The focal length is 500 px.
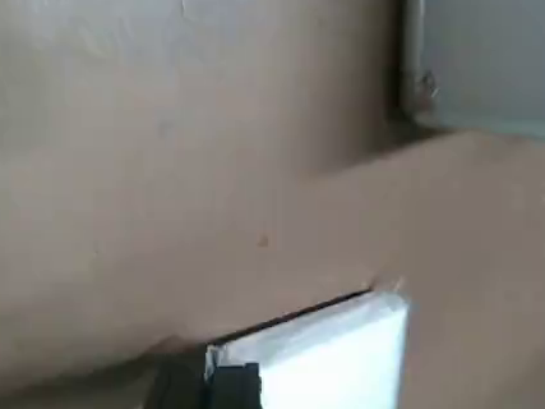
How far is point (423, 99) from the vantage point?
20.4 cm

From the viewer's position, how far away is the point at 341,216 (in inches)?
8.28

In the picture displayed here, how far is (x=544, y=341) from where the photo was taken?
39.8cm

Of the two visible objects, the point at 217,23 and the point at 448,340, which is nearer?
the point at 217,23

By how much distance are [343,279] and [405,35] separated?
104 mm

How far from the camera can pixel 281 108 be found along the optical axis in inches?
6.94

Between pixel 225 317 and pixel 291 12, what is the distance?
0.11 metres

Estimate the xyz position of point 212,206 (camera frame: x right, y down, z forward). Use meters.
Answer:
(-0.021, 0.001, 0.168)

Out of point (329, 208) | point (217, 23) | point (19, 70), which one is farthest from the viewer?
point (329, 208)

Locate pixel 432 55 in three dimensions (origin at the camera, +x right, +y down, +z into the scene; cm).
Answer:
(6.0, -5.6, 19.6)

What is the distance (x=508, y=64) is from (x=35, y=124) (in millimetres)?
151

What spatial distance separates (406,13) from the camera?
0.655 feet

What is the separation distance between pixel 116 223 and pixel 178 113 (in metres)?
0.04

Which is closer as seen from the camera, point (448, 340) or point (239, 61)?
point (239, 61)

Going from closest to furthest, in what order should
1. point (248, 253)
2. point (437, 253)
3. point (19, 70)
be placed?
point (19, 70) → point (248, 253) → point (437, 253)

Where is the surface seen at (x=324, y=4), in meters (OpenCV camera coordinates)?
(0.018, -0.069, 0.178)

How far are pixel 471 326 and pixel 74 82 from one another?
0.904 ft

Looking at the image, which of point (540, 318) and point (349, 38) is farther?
point (540, 318)

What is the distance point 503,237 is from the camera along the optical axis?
0.31 meters

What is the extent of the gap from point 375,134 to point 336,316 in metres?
0.08

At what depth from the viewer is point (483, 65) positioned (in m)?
0.18

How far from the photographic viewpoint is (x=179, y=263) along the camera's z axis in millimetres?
165

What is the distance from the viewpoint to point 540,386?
42.3 centimetres
